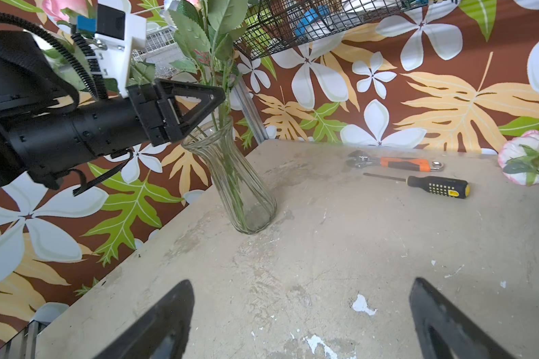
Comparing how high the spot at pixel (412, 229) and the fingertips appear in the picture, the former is higher.
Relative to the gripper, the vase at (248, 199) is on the left.
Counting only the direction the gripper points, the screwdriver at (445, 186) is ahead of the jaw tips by 25 centimetres.
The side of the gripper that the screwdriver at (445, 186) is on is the right.
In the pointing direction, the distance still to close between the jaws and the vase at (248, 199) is 31 centimetres.
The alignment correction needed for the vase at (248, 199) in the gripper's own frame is 11 centimetres left and 18 centimetres down.
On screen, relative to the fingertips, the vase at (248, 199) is higher.
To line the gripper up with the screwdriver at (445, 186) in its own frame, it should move 23 centimetres right and 11 centimetres down.
